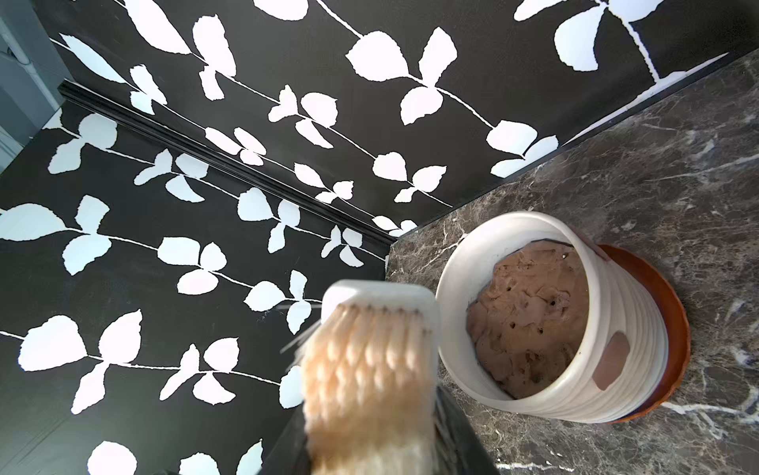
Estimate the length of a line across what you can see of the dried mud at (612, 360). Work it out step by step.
True span ≈ 4.9 cm
Opposite edges: (600, 389), (624, 334)
Span in the image = √((624 - 600)² + (389 - 334)²) = 60 px
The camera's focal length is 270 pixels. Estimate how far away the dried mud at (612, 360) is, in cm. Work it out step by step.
Distance from the camera = focal length · true span / span in the image = 270 · 4.9 / 60 = 22.1 cm
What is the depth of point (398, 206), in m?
0.820
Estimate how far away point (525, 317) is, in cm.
32.3
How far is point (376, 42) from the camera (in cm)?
42.2
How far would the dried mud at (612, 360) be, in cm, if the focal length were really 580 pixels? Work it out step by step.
Distance from the camera = focal length · true span / span in the image = 580 · 4.9 / 60 = 47.4 cm
